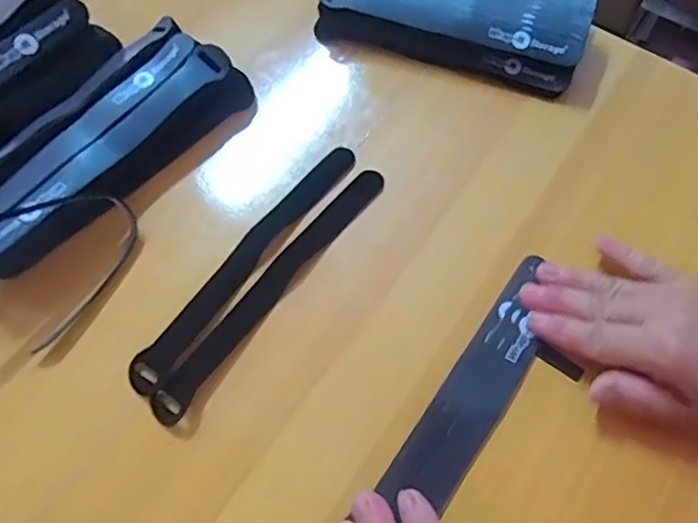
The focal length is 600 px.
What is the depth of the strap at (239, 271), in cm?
38.7
